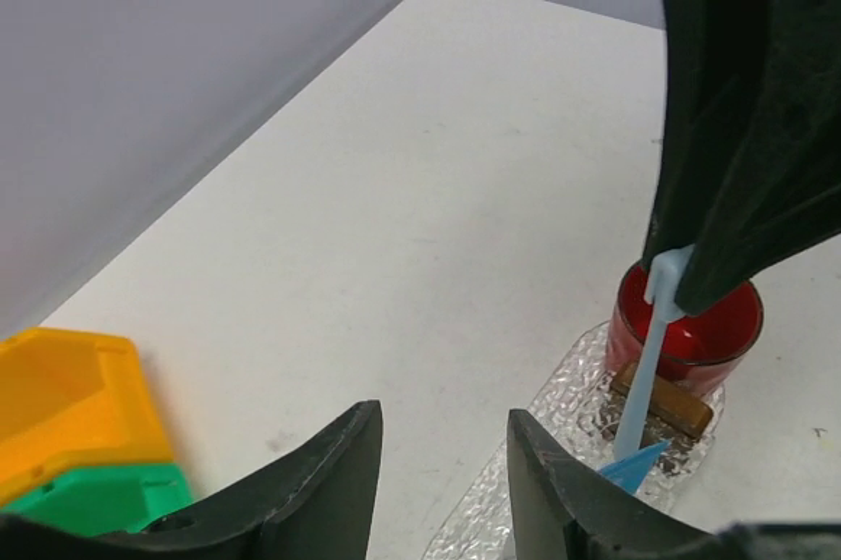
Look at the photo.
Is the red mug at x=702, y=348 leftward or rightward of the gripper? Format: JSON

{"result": "right"}

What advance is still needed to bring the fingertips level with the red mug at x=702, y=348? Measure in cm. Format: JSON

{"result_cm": 19.2}

